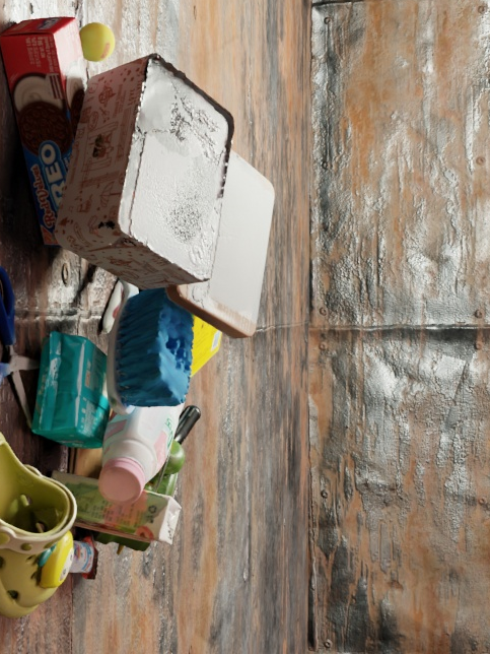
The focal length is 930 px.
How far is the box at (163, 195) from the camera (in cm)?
87.3
